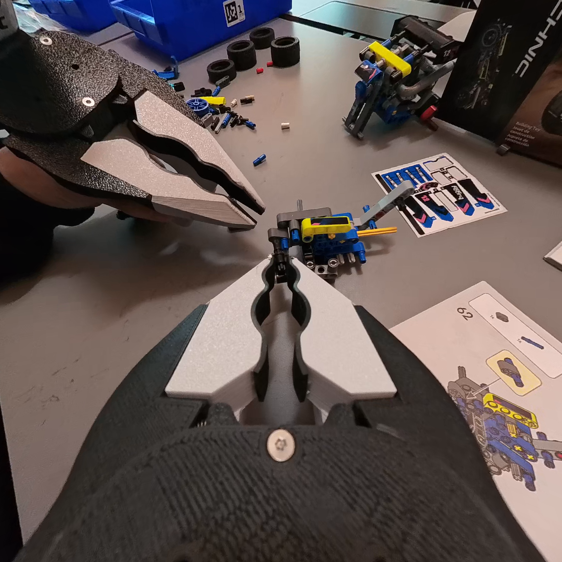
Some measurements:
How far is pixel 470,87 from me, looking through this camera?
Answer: 0.220 m.
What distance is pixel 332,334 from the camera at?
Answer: 0.081 m.
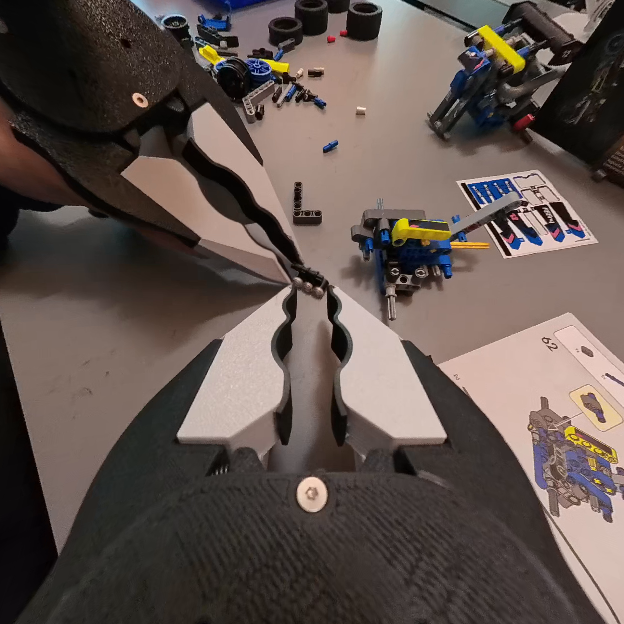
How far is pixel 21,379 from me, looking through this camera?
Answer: 0.157 m.
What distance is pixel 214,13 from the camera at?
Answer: 0.371 m.
